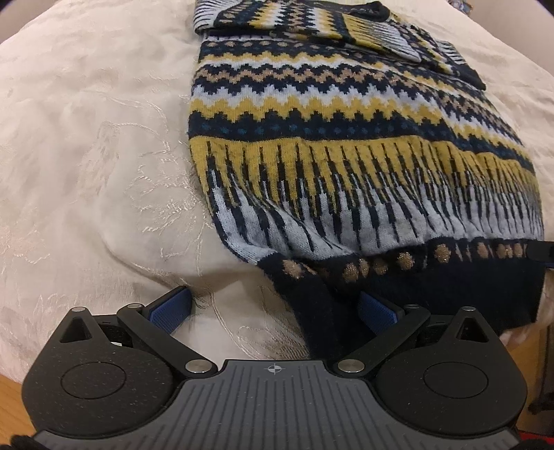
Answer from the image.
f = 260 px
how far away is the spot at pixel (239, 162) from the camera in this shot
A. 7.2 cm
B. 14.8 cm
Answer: B.
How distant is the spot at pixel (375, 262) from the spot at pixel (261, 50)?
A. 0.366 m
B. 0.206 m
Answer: B.
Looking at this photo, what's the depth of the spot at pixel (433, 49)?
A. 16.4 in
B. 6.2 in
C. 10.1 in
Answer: C.
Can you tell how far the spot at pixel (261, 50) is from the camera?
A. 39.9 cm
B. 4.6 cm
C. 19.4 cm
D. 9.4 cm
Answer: C.
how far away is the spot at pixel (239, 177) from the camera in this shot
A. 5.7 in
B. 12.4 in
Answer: A.
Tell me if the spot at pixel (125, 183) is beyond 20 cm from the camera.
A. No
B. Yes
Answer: A.
